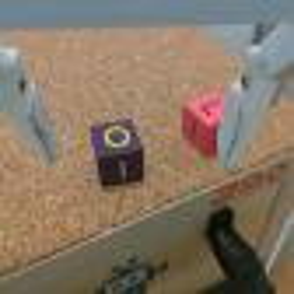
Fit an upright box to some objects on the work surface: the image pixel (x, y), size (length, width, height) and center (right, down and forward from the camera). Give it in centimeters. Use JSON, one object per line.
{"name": "dark purple cube", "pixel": [117, 145], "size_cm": [3.6, 3.6, 3.5], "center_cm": [-2.3, 0.6, 29.2]}
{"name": "red cube", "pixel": [201, 117], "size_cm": [3.7, 3.5, 3.6], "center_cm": [5.4, -1.9, 31.6]}

